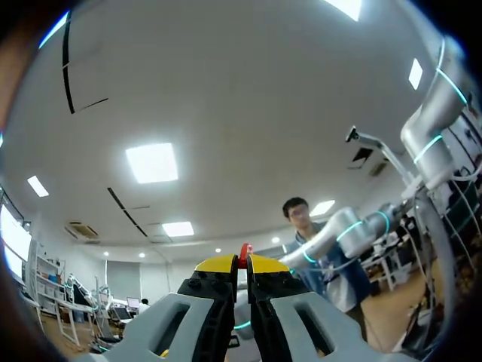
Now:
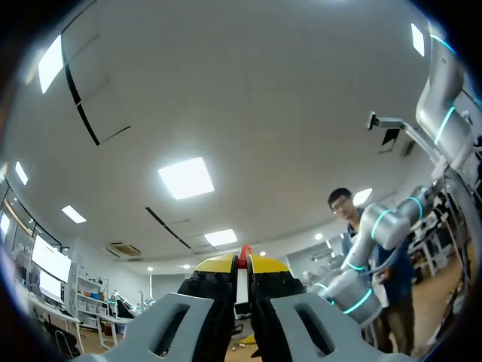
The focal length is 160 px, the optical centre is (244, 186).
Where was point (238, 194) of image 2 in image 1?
[201, 187]
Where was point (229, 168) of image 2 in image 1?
[196, 159]
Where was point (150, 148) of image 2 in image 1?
[122, 125]
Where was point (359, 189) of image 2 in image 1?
[321, 200]
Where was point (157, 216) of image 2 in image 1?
[118, 199]
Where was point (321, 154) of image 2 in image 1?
[289, 161]
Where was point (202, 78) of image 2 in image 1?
[191, 63]
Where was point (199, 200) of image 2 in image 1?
[161, 187]
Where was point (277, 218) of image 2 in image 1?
[236, 216]
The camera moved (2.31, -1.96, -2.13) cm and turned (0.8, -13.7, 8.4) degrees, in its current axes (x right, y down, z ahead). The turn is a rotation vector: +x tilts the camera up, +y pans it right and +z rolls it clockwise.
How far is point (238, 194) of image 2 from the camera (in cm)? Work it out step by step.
Same point in image 1: (201, 187)
Lens distortion: small
With the camera's turn undone = (201, 187) rotated by (-0.8, 13.7, -8.4) degrees = (241, 192)
Shift in x = 241 - 238 = 3 px, too small to triangulate
Estimated depth ≈ 240.3 cm
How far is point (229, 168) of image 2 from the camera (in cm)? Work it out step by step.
Same point in image 1: (196, 159)
Lens distortion: small
With the camera's turn undone = (196, 159) rotated by (-0.8, 13.7, -8.4) degrees = (232, 167)
Shift in x = 232 - 229 = 3 px, too small to triangulate
Estimated depth ≈ 199.7 cm
